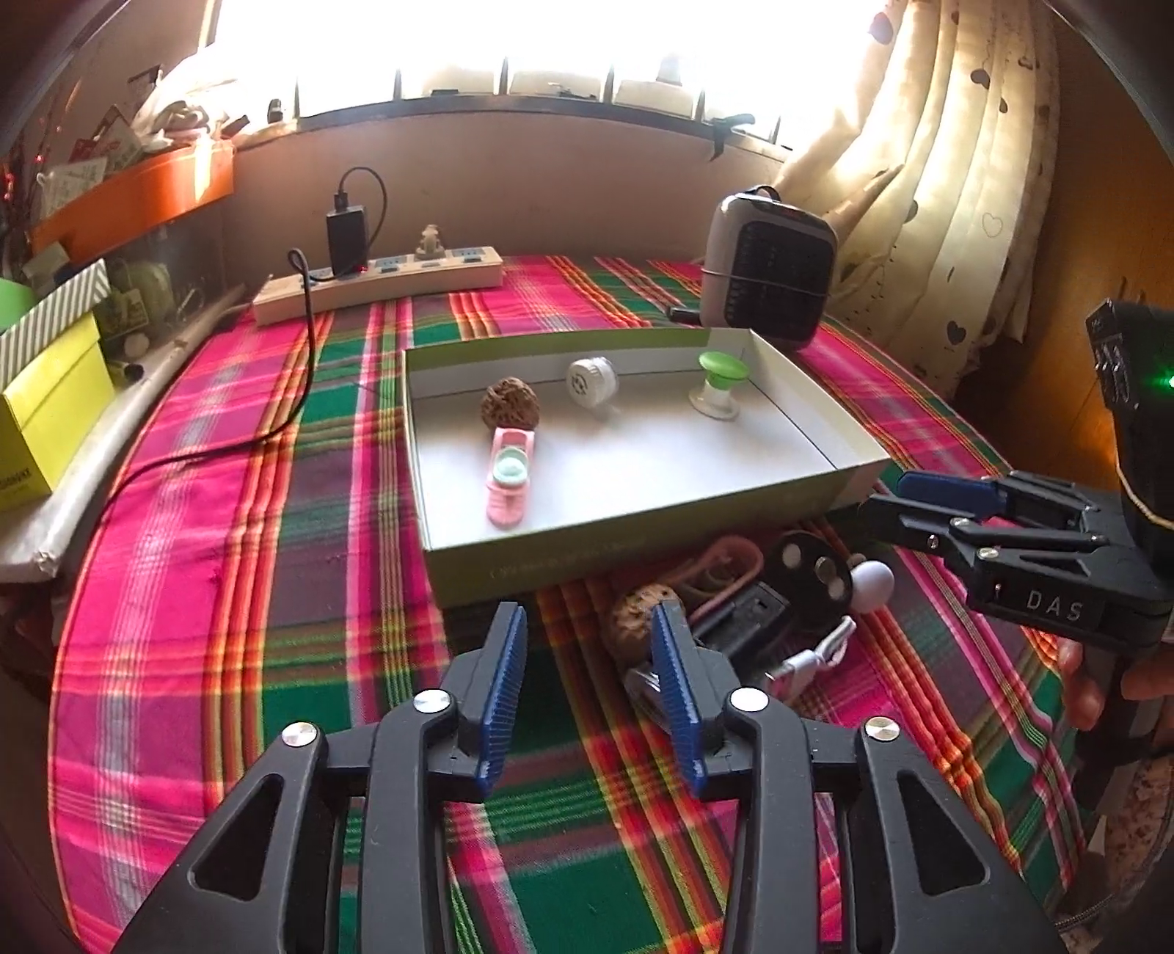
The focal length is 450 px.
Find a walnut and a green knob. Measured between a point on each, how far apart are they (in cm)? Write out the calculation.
Walnut: at (511, 402), depth ≈ 21.7 cm
Green knob: at (723, 369), depth ≈ 25.6 cm
Gap across the image ≈ 12.3 cm
Depth gap = 25.6 − 21.7 = 3.9 cm
Total distance = √(gap across the image² + depth gap²) = √(12.3² + 3.9²) = 12.9 cm
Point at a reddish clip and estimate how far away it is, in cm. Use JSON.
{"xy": [507, 481], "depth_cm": 17.7}
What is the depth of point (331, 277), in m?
0.35
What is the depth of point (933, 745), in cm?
13.0
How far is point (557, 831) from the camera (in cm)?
11.0
